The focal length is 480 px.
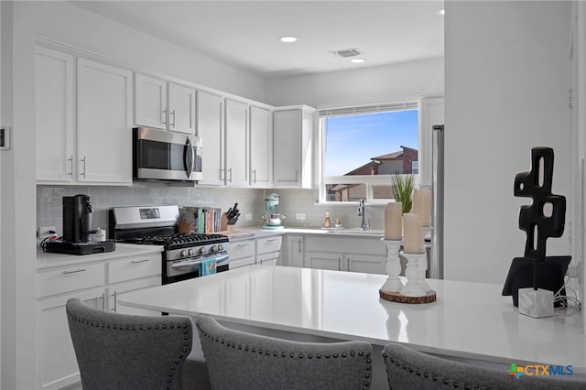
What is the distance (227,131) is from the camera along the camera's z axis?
16.0ft

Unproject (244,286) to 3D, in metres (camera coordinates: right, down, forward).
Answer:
(-0.21, 0.38, 2.01)

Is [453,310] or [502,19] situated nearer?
[453,310]

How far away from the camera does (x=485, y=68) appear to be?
2943 millimetres

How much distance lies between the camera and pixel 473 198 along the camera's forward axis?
117 inches

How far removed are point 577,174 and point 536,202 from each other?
0.53 m

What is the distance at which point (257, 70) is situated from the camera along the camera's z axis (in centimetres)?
564

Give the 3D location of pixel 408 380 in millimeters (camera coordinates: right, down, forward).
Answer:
(244, 391, 1012)

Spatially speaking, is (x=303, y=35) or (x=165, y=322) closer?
(x=165, y=322)

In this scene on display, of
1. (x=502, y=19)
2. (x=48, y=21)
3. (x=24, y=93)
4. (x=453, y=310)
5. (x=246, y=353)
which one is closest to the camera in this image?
(x=246, y=353)

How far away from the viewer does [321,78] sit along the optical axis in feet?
18.8

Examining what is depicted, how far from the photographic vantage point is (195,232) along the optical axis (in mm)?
4668

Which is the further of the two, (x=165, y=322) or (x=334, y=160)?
(x=334, y=160)

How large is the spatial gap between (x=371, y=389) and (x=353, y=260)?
3406 mm

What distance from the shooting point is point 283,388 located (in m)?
1.14

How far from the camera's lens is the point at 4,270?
2410mm

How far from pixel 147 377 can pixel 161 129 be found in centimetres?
298

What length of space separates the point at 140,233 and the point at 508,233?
2.94 m

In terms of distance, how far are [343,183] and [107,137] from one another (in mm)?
2948

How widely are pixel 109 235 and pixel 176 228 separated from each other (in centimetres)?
78

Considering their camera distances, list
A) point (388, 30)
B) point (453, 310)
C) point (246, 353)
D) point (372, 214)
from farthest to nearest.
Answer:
point (372, 214)
point (388, 30)
point (453, 310)
point (246, 353)

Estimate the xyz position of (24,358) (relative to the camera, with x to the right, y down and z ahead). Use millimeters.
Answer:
(-1367, 831, 2439)

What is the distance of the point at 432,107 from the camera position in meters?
4.93
